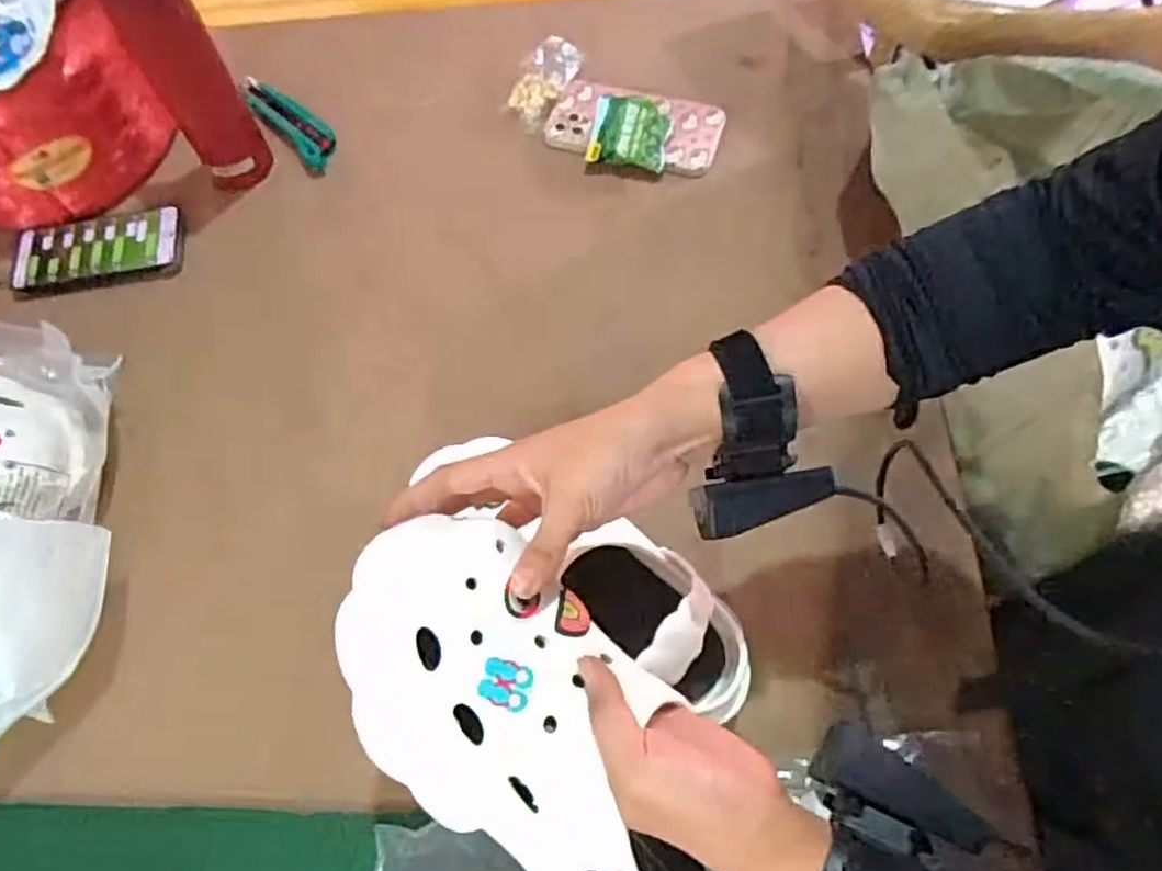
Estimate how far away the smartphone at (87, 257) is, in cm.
72.0
